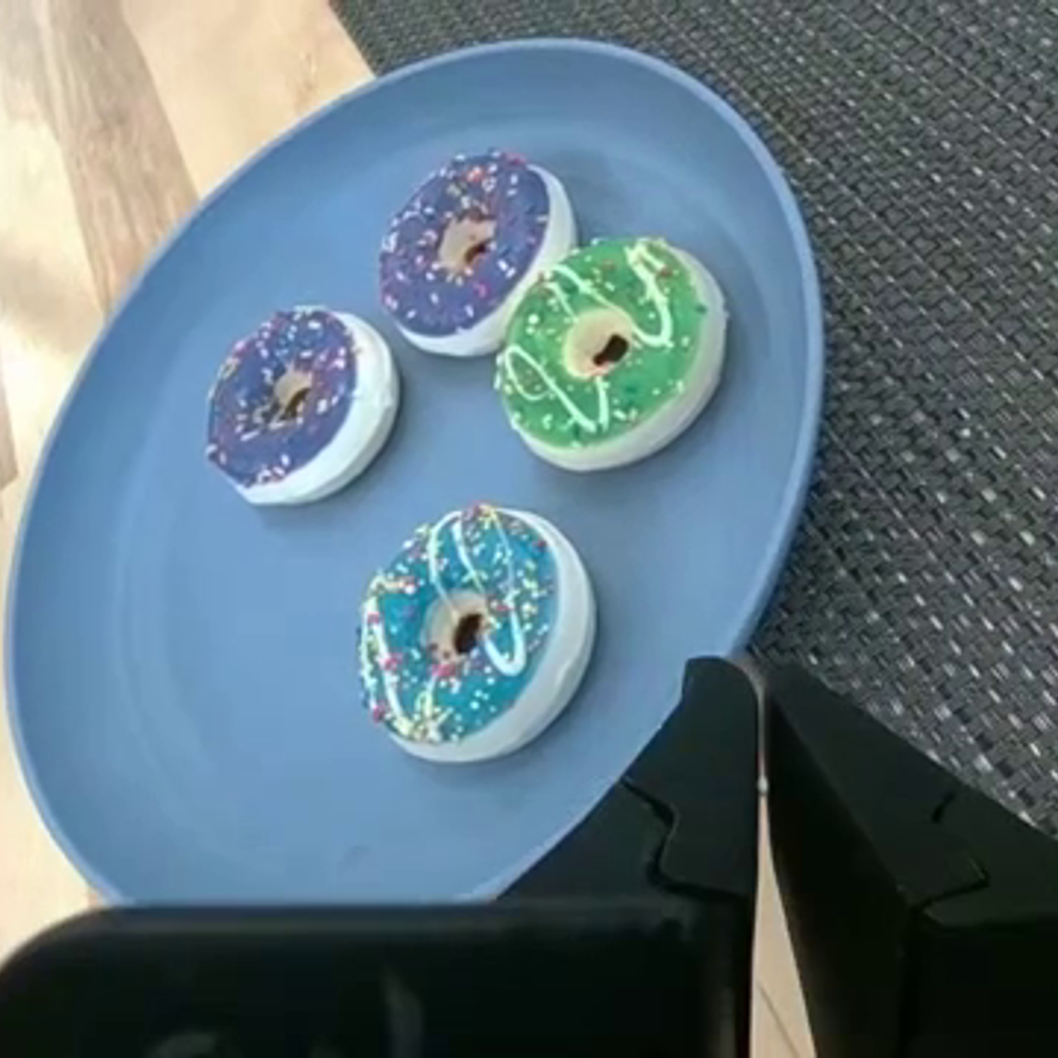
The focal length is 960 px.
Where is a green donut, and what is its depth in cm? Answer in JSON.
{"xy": [612, 354], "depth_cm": 18.9}
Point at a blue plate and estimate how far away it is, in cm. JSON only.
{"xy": [227, 789], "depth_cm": 19.6}
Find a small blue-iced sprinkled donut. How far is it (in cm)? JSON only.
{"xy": [480, 601], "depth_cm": 17.8}
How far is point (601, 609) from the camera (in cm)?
18.1
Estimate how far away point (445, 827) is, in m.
0.175
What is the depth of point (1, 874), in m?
0.223
